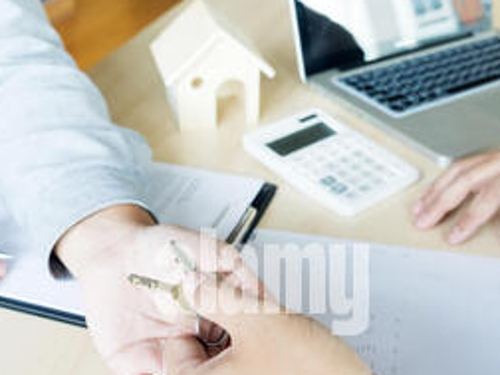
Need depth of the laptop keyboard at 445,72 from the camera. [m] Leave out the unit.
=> 0.801
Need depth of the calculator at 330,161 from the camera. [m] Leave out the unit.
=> 0.702
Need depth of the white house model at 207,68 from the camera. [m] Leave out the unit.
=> 0.730
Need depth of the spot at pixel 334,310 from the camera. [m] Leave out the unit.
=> 0.566
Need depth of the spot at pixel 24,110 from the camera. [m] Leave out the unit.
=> 0.670
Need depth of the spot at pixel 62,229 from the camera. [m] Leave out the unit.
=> 0.600
